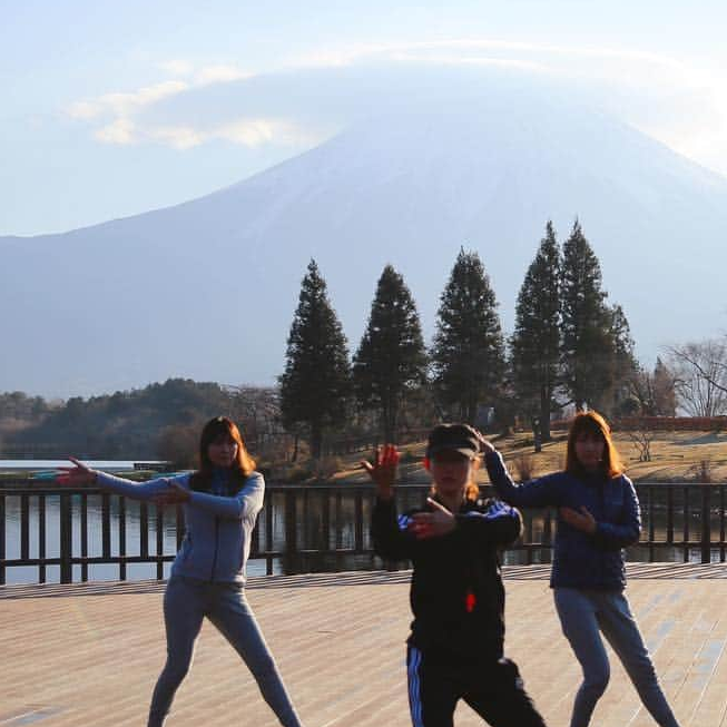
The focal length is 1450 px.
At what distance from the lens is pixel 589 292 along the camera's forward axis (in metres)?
74.4

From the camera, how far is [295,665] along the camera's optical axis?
9.06m

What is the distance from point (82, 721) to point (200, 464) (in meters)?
1.69

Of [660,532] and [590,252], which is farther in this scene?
[590,252]

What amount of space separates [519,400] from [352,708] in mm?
67406

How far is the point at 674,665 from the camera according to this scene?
8788 mm

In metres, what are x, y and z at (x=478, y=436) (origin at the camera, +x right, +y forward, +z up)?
(0.38, 4.76, -0.24)

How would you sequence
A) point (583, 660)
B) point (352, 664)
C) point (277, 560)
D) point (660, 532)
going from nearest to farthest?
point (583, 660), point (352, 664), point (277, 560), point (660, 532)

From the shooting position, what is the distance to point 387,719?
7149 mm

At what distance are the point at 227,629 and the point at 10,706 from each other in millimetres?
1820

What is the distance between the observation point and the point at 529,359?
242 ft

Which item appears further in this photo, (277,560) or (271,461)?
(271,461)

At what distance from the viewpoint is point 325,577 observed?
14.6m

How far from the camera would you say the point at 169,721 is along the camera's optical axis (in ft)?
23.5

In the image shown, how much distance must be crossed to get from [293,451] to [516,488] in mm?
70346

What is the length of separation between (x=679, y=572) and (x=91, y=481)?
360 inches

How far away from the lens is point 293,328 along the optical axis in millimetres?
72606

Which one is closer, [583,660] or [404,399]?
[583,660]

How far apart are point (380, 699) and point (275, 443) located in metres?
71.9

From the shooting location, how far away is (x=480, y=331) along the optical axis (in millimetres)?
73481

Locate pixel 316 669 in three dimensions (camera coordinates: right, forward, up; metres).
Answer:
(-0.29, 8.84, -1.88)

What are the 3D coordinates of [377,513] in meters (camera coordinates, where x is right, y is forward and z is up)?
(0.04, 4.47, -0.47)

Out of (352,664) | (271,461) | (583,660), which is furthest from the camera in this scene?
(271,461)
